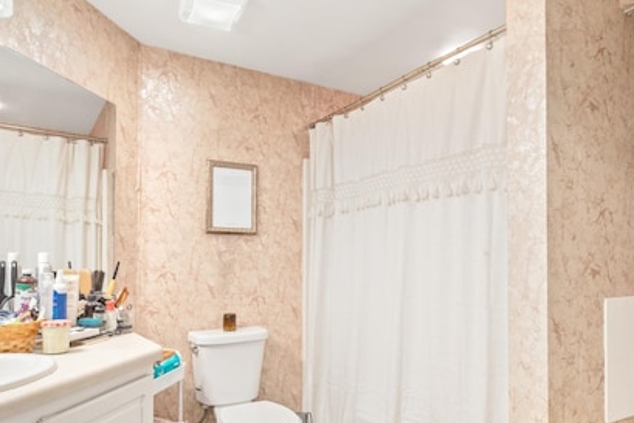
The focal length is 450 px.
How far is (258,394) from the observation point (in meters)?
2.46

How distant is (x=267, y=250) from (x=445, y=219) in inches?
45.5

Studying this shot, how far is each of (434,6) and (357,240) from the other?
1141 mm

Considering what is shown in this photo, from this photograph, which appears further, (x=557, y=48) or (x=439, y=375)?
(x=439, y=375)

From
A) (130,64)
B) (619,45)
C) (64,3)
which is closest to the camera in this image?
(619,45)

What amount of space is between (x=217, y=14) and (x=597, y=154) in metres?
1.58

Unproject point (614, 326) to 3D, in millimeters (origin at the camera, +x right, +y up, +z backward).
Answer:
(961, -374, -1442)

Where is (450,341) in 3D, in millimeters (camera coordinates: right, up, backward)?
(545, -538, -1809)

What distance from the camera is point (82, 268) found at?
1796 millimetres

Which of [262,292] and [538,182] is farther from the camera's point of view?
[262,292]

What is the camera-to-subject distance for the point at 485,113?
5.69 feet

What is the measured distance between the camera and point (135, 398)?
132cm

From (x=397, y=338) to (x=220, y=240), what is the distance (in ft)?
3.68

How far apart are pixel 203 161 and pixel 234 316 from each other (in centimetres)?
89

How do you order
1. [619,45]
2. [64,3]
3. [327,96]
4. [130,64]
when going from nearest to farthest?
1. [619,45]
2. [64,3]
3. [130,64]
4. [327,96]

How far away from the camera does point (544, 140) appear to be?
133 centimetres

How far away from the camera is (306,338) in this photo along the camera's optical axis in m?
2.70

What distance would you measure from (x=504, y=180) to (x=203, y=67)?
5.67 feet

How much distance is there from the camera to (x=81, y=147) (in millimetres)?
1875

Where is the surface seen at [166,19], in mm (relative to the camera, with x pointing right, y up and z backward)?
(-702, 887, -2133)

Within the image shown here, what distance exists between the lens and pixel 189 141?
8.13 ft

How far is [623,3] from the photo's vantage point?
158 centimetres
